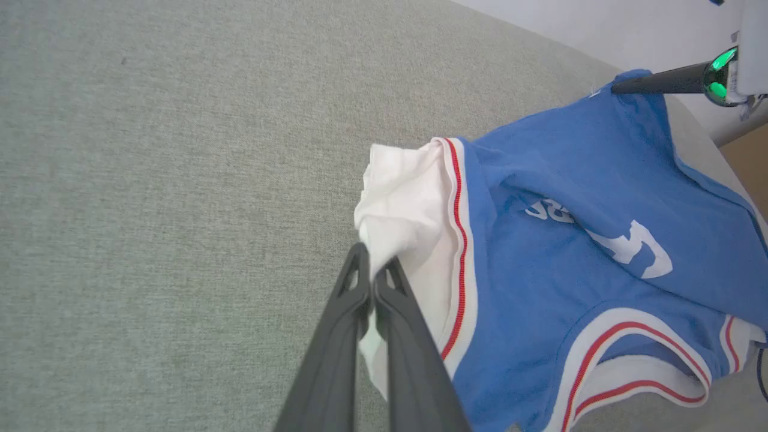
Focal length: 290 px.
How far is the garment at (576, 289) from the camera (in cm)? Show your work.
Actual size ≈ 22.6 cm
Opposite edges: (531, 115), (607, 403)
Size in the image = √((607 - 531)² + (403 - 115)²) = 298 px
Distance from the camera = focal length · actual size / size in the image = 290 · 22.6 / 298 = 22.0 cm
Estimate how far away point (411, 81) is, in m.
0.232
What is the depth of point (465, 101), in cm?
24.5
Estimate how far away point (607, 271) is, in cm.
22.4
